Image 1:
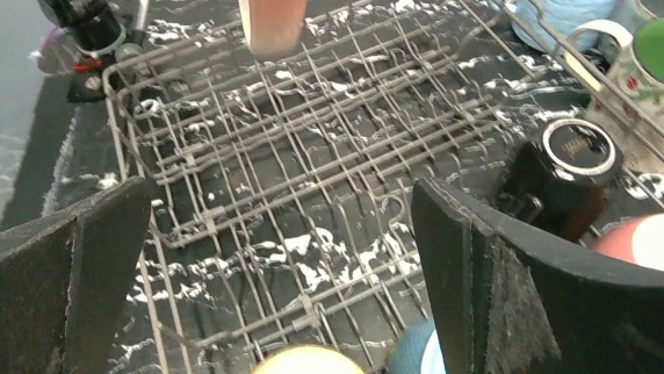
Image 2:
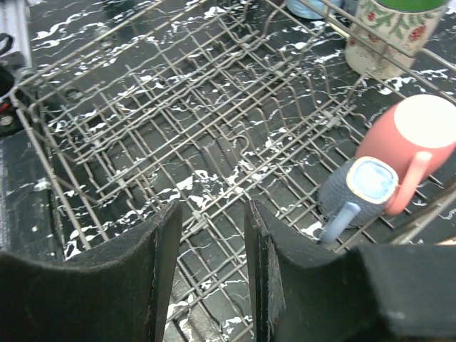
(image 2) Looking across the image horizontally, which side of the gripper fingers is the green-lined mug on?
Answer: Right.
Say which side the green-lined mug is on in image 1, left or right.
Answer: Right.
